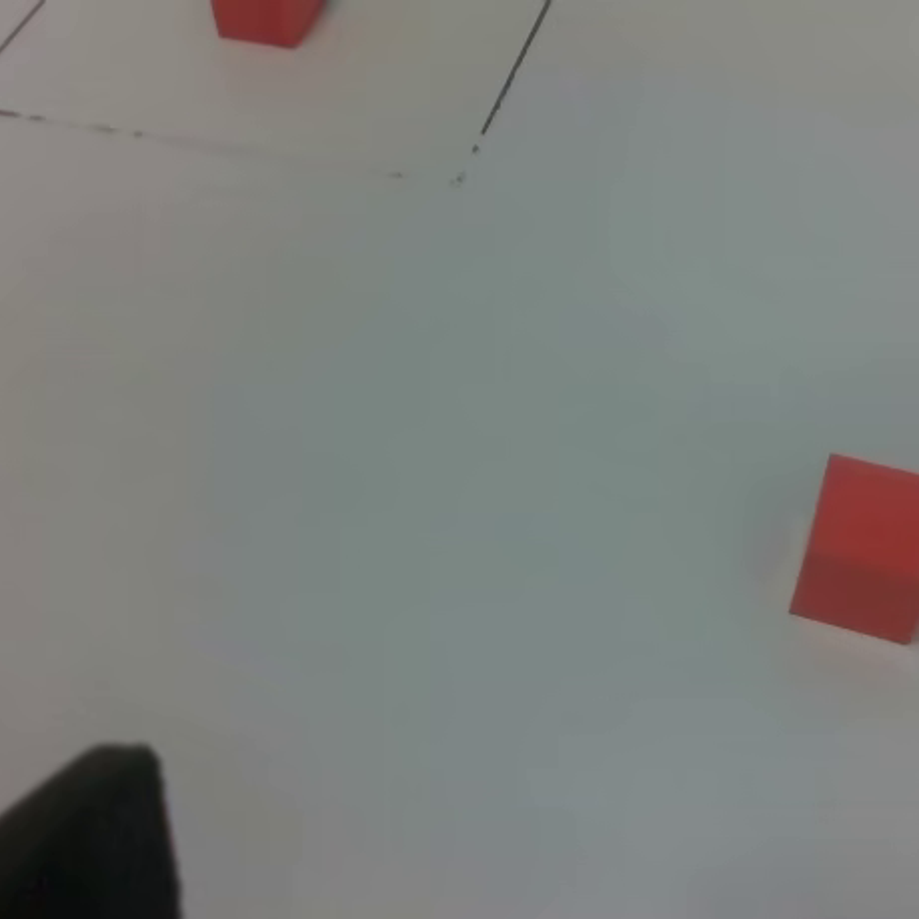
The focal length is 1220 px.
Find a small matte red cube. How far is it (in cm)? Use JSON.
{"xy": [875, 541], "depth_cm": 38.8}
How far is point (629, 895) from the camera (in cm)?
35.8
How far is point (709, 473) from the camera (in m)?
0.457
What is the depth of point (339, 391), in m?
0.479
